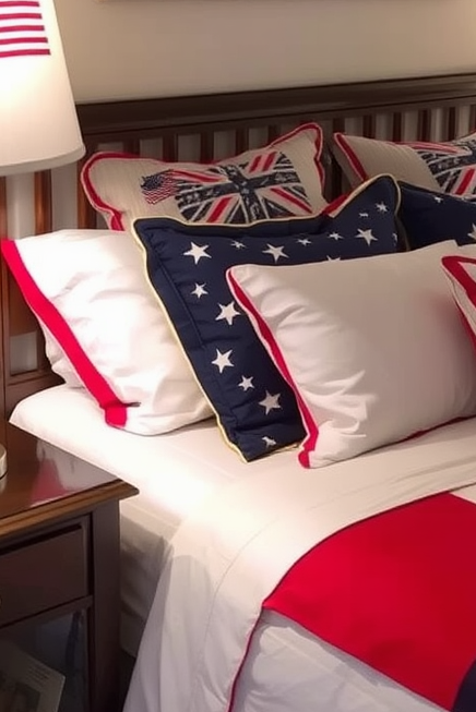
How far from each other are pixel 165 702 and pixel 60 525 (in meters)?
0.28

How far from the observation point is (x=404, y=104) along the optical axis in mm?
2829

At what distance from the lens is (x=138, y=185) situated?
235 centimetres

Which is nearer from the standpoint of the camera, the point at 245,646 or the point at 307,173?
the point at 245,646

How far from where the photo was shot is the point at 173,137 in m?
2.49

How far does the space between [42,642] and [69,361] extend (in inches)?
19.9

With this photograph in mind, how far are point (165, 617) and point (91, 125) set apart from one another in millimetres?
888

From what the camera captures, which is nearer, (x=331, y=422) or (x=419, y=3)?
(x=331, y=422)

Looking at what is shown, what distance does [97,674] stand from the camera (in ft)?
6.58

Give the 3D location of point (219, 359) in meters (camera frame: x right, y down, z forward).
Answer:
(-0.03, 0.00, 2.11)

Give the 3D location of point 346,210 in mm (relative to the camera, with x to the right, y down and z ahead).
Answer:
(191, -255, 2371)

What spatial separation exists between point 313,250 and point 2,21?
2.34 ft

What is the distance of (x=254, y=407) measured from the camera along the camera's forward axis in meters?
2.10

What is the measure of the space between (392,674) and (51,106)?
85 cm

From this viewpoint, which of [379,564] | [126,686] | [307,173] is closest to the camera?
[379,564]

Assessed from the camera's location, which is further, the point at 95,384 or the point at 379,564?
the point at 95,384

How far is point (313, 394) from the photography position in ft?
6.74

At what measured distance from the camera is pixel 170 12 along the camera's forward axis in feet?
8.11

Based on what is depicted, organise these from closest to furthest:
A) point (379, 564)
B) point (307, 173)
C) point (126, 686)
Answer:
point (379, 564) → point (126, 686) → point (307, 173)

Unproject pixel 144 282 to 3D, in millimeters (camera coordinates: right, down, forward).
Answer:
(-151, -119, 2206)

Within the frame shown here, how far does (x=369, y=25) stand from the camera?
2.80 metres

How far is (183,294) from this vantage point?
2.13 metres

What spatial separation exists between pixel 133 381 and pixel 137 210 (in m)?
0.33
